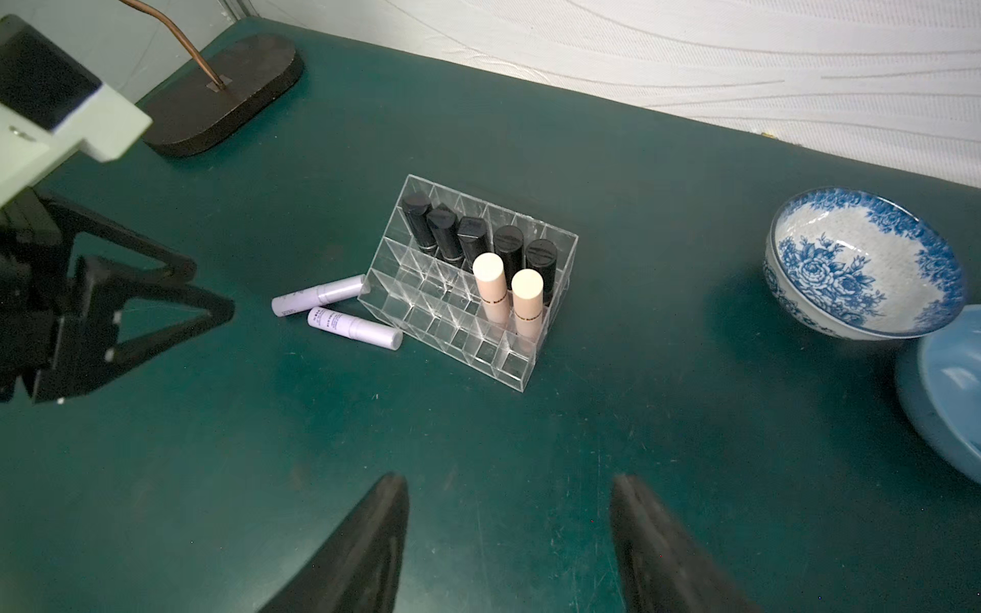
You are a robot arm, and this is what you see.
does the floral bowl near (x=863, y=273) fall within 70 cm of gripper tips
Yep
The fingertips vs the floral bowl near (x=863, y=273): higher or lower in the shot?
Lower
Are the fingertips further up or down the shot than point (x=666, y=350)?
Down
